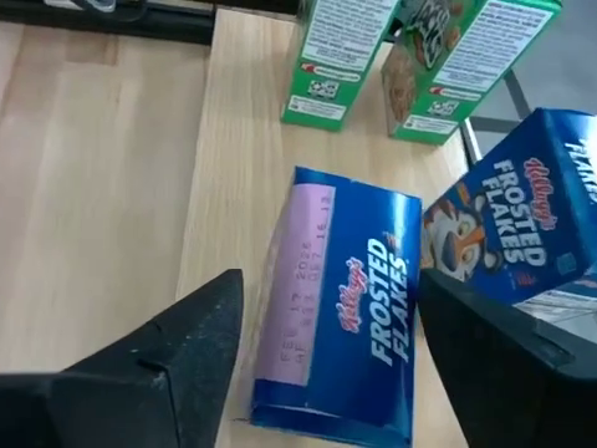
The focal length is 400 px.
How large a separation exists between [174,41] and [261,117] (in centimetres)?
13.3

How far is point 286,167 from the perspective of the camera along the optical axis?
10.51 inches

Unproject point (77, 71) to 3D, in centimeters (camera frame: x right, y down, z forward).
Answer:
(-17.0, -11.7, 31.3)

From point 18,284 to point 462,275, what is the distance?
252 millimetres

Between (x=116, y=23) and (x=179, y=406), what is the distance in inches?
13.65

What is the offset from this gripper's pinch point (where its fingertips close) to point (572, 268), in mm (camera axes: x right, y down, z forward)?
(84, -2, 31)

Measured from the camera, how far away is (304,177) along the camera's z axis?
4.53 inches

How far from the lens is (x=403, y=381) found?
94mm

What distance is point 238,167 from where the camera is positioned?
10.22 inches

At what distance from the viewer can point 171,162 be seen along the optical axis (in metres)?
0.299

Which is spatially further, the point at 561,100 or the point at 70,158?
the point at 561,100

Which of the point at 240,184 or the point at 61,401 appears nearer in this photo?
the point at 61,401

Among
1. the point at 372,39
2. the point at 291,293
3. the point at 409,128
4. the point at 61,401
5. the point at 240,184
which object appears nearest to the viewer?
the point at 61,401

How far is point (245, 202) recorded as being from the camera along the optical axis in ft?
0.823

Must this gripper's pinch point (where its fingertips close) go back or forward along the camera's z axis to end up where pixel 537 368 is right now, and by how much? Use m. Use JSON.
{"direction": "back", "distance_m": 0.047}

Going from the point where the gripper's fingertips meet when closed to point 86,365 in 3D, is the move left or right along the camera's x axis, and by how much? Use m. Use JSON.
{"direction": "left", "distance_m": 0.043}

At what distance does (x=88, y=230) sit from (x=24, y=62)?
0.489 feet

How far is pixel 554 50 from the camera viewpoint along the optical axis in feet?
5.979

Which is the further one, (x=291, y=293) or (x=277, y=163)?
(x=277, y=163)

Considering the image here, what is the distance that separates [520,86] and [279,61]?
171.8 centimetres

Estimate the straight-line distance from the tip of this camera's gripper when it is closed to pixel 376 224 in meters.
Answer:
0.020

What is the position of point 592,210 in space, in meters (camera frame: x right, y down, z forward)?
(0.104, -0.005, 0.141)

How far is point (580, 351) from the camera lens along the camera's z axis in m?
0.065

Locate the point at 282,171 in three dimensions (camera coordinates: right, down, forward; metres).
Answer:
(-0.010, -0.034, 0.266)

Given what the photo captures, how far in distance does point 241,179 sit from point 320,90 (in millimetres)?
73

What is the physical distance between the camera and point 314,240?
10.6 cm

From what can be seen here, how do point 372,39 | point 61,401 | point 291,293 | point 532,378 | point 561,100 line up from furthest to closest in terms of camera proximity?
1. point 561,100
2. point 372,39
3. point 291,293
4. point 532,378
5. point 61,401
